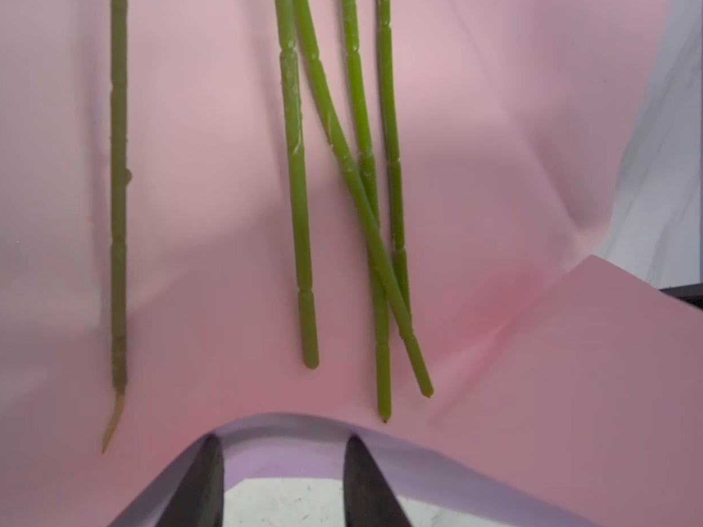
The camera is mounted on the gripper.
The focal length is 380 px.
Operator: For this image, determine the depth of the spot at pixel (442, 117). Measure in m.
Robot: 0.188 metres.
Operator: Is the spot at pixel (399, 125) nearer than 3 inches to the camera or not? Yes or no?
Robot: No.
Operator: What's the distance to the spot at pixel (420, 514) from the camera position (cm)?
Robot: 20.7 centimetres.
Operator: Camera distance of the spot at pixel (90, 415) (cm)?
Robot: 10.0 centimetres.
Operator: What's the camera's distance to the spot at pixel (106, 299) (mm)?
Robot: 99 millimetres.
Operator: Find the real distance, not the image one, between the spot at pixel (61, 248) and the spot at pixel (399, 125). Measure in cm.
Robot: 13.5 centimetres.
